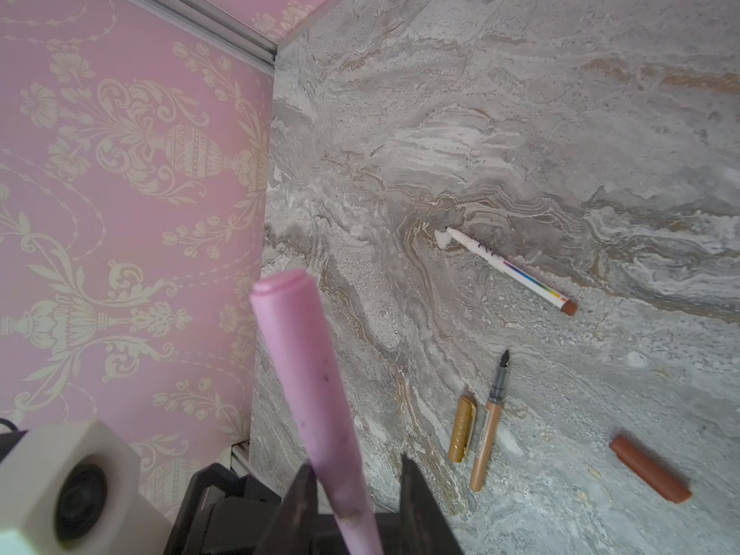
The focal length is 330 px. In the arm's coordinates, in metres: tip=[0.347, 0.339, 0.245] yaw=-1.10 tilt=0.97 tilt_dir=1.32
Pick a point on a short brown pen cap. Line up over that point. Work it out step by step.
Short brown pen cap: at (631, 456)
Going straight down, the gripper lands at: (578, 385)
Error right in the image ≈ 0.030 m
Error up in the image ≈ -0.039 m
Image right, in the arm's axes = (cos(yaw), sin(yaw)) = (cos(-1.10), sin(-1.10)) = (0.454, -0.891)
Image up, in the arm's axes = (-sin(yaw), cos(yaw)) = (0.891, 0.454)
Move = error right * image right + error up * image up = 0.030 * (0.454, -0.891) + (-0.039) * (0.891, 0.454) = (-0.021, -0.044) m
Target = tip + move = (0.347, 0.339) + (-0.021, -0.044) = (0.326, 0.295) m
Length of the move = sqrt((-0.021)^2 + (-0.044)^2) = 0.049 m
Lined up before moving (within 0.02 m)? 0.049 >= 0.02, so no
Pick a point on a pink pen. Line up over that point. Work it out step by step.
Pink pen: at (282, 330)
Going straight down, the gripper lands at: (578, 385)
Error right in the image ≈ 0.020 m, after correcting for the viewing angle (in raw pixels, the point is left of the landing spot)
Error up in the image ≈ 0.040 m
Image right, in the arm's axes = (cos(yaw), sin(yaw)) = (cos(-1.10), sin(-1.10)) = (0.454, -0.891)
Image up, in the arm's axes = (-sin(yaw), cos(yaw)) = (0.891, 0.454)
Move = error right * image right + error up * image up = 0.020 * (0.454, -0.891) + 0.040 * (0.891, 0.454) = (0.045, 0.000) m
Target = tip + move = (0.347, 0.339) + (0.045, 0.000) = (0.392, 0.339) m
Length of the move = sqrt(0.045^2 + 0.000^2) = 0.045 m
Lined up before moving (within 0.02 m)? 0.045 >= 0.02, so no
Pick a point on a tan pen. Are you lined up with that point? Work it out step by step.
Tan pen: at (496, 396)
Going straight down, the gripper lands at: (578, 385)
Error right in the image ≈ -0.058 m
Error up in the image ≈ -0.014 m
Image right, in the arm's axes = (cos(yaw), sin(yaw)) = (cos(-1.10), sin(-1.10)) = (0.454, -0.891)
Image up, in the arm's axes = (-sin(yaw), cos(yaw)) = (0.891, 0.454)
Move = error right * image right + error up * image up = -0.058 * (0.454, -0.891) + (-0.014) * (0.891, 0.454) = (-0.039, 0.045) m
Target = tip + move = (0.347, 0.339) + (-0.039, 0.045) = (0.308, 0.384) m
Length of the move = sqrt((-0.039)^2 + 0.045^2) = 0.060 m
Lined up (within 0.02 m)? 0.060 >= 0.02, so no
